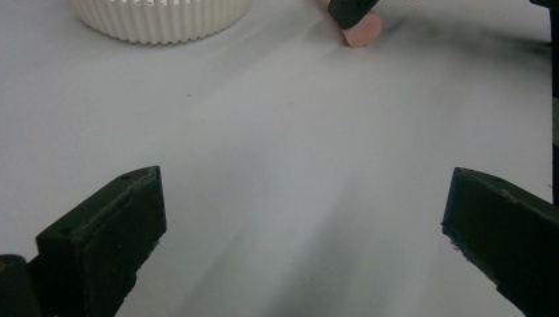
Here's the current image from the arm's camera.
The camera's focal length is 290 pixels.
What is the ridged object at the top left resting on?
It is resting on a plain white or light grey surface.

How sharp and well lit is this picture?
The picture is somewhat soft and grainy, with dim, even light and faint shadows on the surface.

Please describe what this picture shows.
Two dark gripper fingers are open over a pale surface, with part of a white ridged round object at the top left and a pinkish object beside something dark at the top right.

Work out how far the point at x=161, y=18 is from the camera's viewpoint. Report lengths in mm. Use a full sentence.
The estimated depth of the point at x=161, y=18 from the camera is 189mm.

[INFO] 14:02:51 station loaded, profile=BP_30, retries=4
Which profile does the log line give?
BP_30

What distance is there between the point at x=161, y=18 and the surface at x=317, y=183 (mm)? Use a full sentence.
The distance separating the point at x=161, y=18 and the surface at x=317, y=183 is roughly 149mm.

